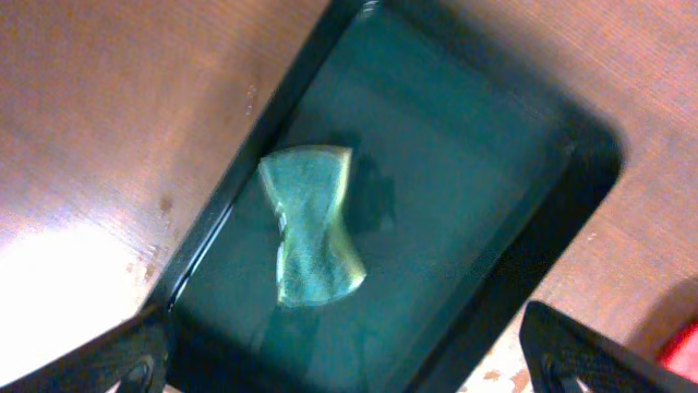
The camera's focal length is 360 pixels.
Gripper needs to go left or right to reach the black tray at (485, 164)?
right
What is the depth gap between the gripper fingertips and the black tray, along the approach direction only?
15.2 cm
